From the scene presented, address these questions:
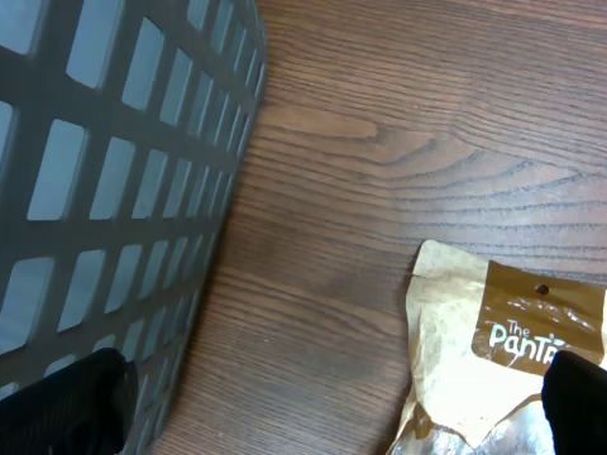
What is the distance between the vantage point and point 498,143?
0.260m

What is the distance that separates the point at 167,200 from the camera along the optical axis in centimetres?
19.3

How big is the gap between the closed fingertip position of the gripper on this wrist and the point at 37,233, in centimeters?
9.5

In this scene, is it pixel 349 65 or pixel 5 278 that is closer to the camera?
pixel 5 278

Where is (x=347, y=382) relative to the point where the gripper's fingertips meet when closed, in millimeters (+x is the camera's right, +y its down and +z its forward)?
(26, 73, 187)

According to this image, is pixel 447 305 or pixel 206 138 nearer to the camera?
pixel 206 138

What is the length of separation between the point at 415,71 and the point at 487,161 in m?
0.077

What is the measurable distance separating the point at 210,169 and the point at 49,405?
0.174m

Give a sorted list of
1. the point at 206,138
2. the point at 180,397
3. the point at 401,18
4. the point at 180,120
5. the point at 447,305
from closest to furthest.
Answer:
the point at 180,120 < the point at 206,138 < the point at 447,305 < the point at 401,18 < the point at 180,397

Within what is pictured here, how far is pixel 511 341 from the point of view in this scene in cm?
22.8

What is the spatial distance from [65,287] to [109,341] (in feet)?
0.149

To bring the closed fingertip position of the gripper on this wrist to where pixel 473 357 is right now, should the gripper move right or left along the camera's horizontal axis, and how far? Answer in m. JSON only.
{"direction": "right", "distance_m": 0.094}

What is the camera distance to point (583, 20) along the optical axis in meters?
0.249

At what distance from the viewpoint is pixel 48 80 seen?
0.113m

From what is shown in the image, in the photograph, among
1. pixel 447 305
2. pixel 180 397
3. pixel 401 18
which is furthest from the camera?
pixel 180 397

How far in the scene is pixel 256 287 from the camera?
0.295m

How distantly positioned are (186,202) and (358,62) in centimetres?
15.3

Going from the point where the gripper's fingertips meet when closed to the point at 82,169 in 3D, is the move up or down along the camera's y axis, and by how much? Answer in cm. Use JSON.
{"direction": "up", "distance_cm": 5.3}

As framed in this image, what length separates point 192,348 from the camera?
0.306 metres

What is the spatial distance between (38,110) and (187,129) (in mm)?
81

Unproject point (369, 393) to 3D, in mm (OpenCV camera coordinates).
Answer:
(46, 114, 278)

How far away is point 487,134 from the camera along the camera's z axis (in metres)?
0.261

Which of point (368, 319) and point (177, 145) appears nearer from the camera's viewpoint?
point (177, 145)

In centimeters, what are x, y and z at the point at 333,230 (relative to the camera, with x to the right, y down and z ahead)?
(2.1, 0.2, 28.3)

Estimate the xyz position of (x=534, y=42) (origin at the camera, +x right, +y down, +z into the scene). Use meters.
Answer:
(0.149, -0.119, 0.255)

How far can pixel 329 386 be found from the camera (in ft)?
0.933
